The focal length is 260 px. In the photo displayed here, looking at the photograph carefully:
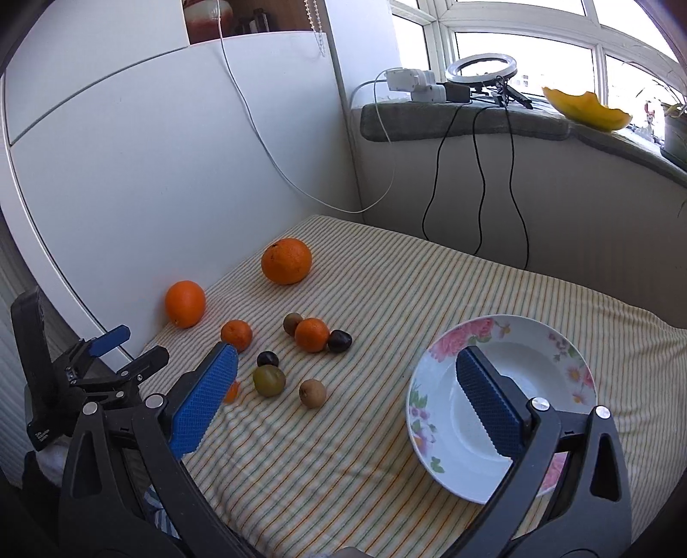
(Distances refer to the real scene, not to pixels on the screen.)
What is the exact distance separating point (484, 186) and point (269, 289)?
404 mm

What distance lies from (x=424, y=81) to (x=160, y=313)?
615 mm

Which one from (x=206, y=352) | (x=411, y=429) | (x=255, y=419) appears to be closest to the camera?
(x=411, y=429)

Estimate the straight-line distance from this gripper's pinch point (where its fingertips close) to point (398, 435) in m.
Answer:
0.13

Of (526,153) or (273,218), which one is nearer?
(526,153)

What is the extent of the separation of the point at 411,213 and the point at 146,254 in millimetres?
507

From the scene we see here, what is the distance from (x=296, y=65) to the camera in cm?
38.8

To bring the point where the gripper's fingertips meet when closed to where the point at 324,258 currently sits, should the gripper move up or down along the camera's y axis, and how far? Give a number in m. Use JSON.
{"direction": "up", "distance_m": 0.057}

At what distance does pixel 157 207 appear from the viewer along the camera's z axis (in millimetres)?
303

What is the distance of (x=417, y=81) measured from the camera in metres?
0.39

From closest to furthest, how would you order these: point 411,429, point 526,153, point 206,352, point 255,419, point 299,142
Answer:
point 411,429, point 255,419, point 206,352, point 526,153, point 299,142

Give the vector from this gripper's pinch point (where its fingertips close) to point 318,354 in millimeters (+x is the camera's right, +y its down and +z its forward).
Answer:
(-28, 54, 149)

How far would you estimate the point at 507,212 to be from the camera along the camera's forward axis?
0.41 m

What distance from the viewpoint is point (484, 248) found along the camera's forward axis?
0.48 m

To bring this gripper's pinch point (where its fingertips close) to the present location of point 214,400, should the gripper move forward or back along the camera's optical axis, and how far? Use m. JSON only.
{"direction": "back", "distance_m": 0.048}

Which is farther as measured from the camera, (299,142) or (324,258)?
(299,142)

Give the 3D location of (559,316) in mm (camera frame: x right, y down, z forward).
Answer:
(257, 55, 235)

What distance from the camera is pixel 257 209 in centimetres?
44.5

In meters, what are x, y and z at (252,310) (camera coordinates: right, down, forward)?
(-0.126, 0.055, 0.350)

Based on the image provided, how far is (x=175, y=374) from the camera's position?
0.28m

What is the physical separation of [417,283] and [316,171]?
0.33 m

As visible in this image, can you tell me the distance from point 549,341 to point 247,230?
18.35 inches

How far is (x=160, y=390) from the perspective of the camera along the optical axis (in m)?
0.26

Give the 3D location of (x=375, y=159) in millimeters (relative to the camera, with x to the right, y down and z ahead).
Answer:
(69, -245, 543)

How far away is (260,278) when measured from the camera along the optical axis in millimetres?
407

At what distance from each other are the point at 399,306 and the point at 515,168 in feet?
1.04
